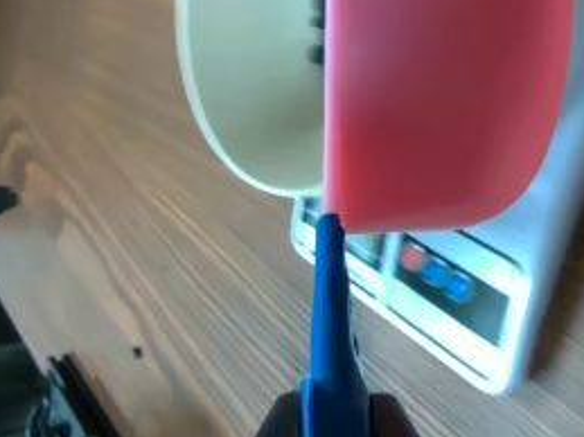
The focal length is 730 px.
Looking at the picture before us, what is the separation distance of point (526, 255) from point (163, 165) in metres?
0.34

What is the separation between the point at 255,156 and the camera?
0.29 meters

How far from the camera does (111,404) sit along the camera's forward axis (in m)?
0.65

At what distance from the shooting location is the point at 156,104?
56.5cm

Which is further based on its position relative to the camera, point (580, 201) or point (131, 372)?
point (131, 372)

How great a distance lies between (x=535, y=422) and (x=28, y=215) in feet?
2.13

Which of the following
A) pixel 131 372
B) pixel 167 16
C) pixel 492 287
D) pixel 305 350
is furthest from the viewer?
pixel 131 372

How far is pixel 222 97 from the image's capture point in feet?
1.03

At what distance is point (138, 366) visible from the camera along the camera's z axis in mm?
601

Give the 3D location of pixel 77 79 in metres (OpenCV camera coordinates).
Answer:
(-0.201, -0.132, 0.697)

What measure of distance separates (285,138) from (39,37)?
56.1 cm

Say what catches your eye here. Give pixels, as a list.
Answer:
- scoop [445,28]

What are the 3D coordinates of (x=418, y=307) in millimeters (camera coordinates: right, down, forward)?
(57, 39, 328)

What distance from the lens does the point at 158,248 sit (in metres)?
0.57

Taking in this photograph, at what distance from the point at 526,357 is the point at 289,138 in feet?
0.43

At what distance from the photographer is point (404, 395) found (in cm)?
36.2

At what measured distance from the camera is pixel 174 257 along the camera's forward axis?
0.55 metres

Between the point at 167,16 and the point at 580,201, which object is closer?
the point at 580,201
